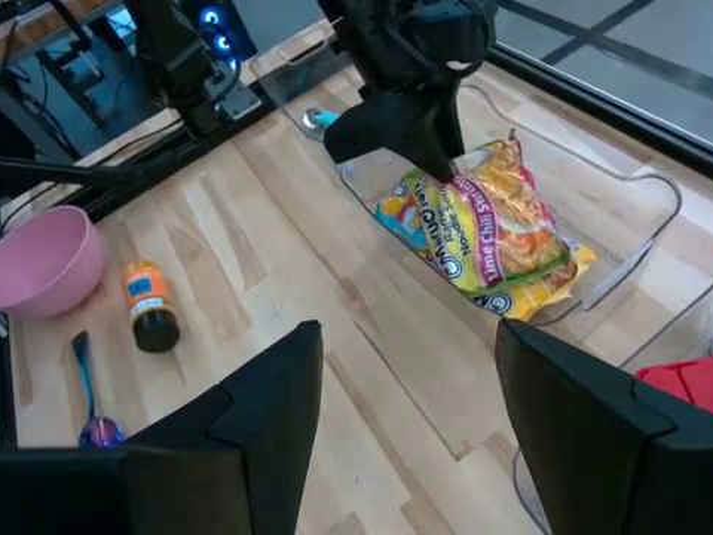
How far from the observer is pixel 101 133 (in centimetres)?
184.3

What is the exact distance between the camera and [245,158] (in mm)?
694

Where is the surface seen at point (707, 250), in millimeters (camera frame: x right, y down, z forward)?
(314, -15, 417)

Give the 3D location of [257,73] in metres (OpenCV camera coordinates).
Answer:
(-0.159, -0.313, 0.783)

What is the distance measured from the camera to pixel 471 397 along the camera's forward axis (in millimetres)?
406

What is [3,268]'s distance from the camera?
60.9 cm

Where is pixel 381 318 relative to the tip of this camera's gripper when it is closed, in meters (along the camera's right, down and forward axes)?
(0.010, 0.032, 0.368)

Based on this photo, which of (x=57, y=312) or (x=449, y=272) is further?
(x=57, y=312)

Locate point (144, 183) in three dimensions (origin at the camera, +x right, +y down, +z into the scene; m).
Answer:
(-0.307, -0.122, 0.712)

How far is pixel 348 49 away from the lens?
1.190ft

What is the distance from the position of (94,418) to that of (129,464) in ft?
1.731

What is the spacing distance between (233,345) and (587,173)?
41.5 cm

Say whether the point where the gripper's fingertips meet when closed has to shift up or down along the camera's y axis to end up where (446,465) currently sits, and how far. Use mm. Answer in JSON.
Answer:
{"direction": "down", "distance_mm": 139}

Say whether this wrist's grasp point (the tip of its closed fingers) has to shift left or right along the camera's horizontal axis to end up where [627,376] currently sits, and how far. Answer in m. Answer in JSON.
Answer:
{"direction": "right", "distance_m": 0.030}

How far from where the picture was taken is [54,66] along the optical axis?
1.658m

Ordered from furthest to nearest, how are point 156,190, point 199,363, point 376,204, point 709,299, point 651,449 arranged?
point 156,190, point 376,204, point 199,363, point 709,299, point 651,449

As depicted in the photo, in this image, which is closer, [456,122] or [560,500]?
[560,500]

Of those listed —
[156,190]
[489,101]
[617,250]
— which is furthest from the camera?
[156,190]

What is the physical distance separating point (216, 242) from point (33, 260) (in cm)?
23.8

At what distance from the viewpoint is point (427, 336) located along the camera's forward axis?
451 mm

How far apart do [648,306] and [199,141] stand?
616 mm

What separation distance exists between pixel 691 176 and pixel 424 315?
0.301 m

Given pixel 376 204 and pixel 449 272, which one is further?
pixel 376 204

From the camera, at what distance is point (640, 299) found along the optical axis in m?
0.410

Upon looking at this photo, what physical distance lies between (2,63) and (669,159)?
5.462ft

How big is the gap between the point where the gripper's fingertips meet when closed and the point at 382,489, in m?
0.320

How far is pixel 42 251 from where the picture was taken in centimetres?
63.2
